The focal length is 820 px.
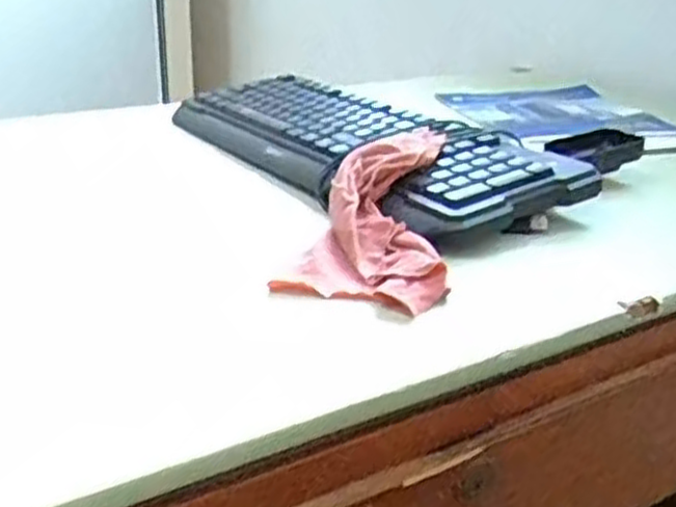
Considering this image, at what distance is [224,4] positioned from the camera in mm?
2030

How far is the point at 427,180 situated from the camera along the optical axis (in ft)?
1.940

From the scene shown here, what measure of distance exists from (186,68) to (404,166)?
1.420 meters

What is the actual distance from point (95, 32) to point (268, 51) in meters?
0.433

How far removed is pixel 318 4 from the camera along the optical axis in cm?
190.5

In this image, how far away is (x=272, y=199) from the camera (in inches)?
25.77

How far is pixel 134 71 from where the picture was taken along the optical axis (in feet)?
6.114

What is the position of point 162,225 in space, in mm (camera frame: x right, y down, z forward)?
(-134, -21, 632)

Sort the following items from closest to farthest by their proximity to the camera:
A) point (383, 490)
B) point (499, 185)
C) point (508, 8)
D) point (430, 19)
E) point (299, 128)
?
point (383, 490) < point (499, 185) < point (299, 128) < point (508, 8) < point (430, 19)

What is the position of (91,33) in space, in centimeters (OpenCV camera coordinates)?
(-53.8, -48.1, 181.5)

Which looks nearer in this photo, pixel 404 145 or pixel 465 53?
pixel 404 145

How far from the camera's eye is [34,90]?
1813 millimetres

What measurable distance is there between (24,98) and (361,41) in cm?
76.1

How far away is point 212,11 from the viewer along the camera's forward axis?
206.5cm

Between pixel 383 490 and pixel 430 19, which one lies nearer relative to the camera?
pixel 383 490

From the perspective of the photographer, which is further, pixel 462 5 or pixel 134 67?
pixel 134 67

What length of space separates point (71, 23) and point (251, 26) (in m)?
0.436

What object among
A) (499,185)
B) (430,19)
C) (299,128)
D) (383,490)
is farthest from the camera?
(430,19)

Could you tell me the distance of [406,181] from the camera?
59.7 centimetres

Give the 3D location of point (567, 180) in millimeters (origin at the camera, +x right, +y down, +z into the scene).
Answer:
(163, -52, 583)

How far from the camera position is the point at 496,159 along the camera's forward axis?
616 millimetres

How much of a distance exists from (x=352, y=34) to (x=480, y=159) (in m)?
1.356

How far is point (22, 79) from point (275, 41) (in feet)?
1.952
